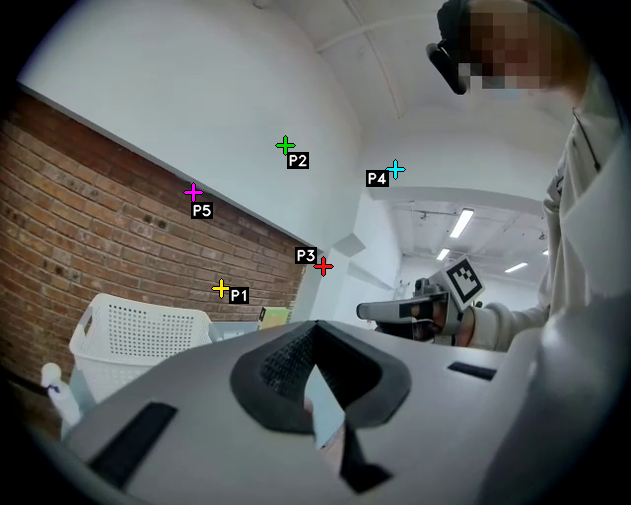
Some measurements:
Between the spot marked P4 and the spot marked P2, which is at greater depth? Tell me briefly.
The spot marked P4 lies farther out.
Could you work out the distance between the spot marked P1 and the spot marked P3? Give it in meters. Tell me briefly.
Estimated: 0.8 m.
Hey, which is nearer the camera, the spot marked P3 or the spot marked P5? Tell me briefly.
The spot marked P5, it seems.
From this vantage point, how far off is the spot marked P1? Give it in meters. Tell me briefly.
Roughly 0.8 m.
